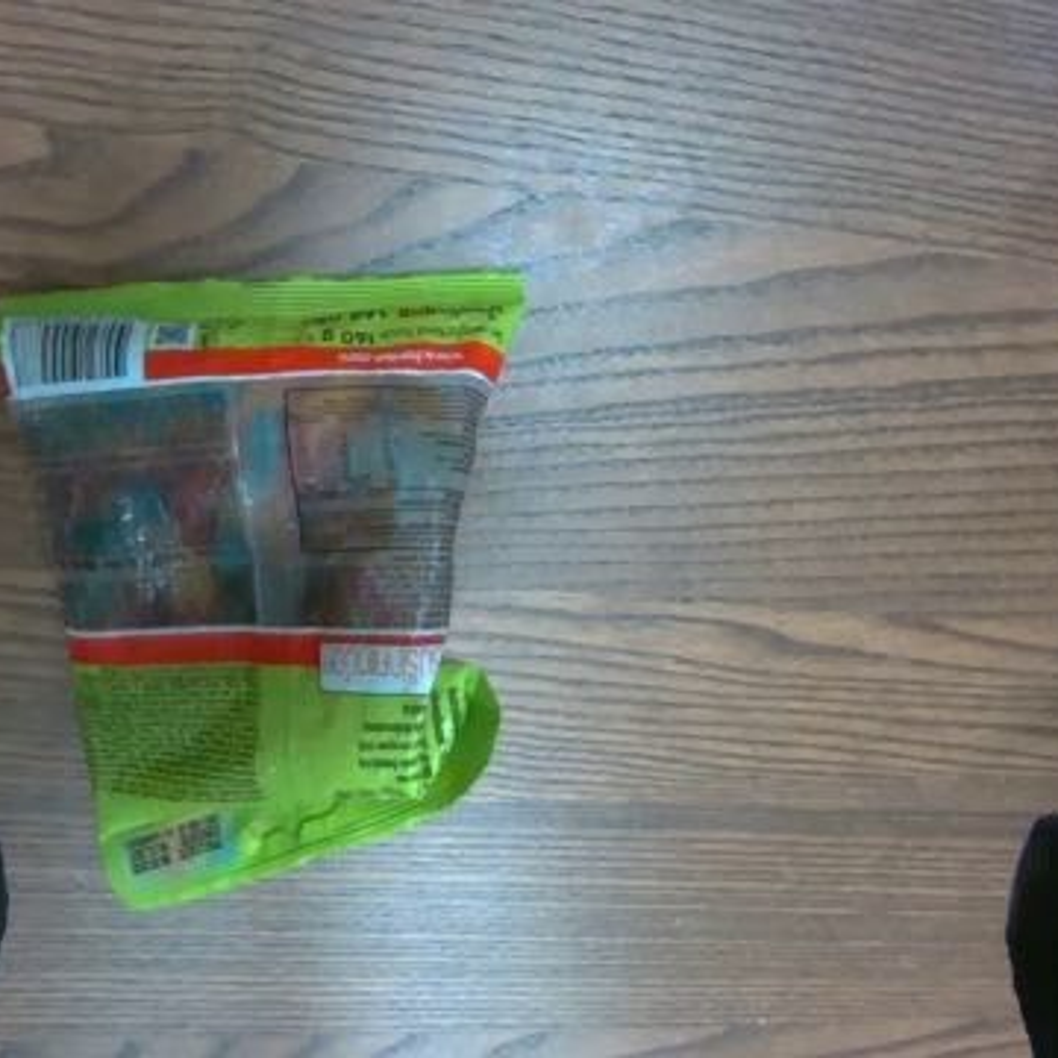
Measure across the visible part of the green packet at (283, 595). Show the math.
Actual size ≈ 15.9 cm
Edges: (251, 284), (311, 857)
Apparent size = √((311 - 251)² + (857 - 284)²) = 576 px
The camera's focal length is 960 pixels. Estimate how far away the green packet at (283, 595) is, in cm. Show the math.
Depth = focal length · actual size / apparent size = 960 · 15.9 / 576 = 26.5 cm
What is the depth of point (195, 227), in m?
0.26
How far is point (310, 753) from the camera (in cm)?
24.7
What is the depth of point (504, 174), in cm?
27.4
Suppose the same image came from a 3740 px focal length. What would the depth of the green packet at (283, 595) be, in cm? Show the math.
Depth = focal length · actual size / apparent size = 3740 · 15.9 / 576 = 103.2 cm
